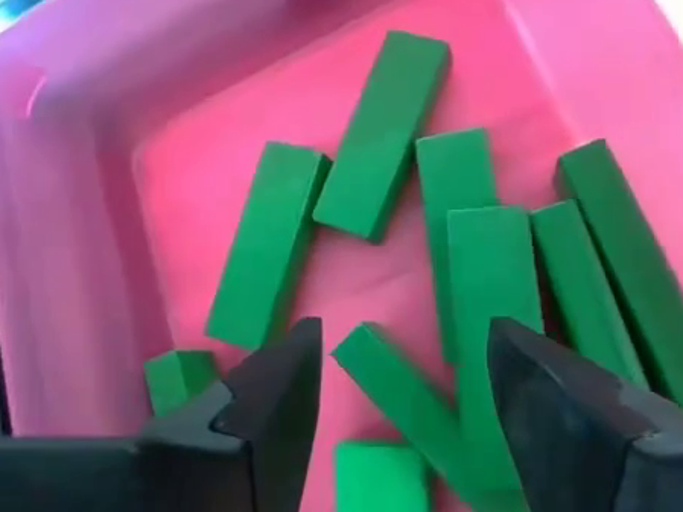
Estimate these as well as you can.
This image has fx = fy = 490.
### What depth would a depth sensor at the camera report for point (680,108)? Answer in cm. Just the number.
15.4

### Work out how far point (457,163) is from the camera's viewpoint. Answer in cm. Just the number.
15.8

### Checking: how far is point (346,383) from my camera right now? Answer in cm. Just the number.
17.4

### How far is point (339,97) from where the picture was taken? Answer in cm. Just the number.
19.5

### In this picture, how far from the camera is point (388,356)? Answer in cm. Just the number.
15.7

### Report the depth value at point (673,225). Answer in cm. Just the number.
14.9

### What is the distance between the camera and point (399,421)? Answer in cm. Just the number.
15.2

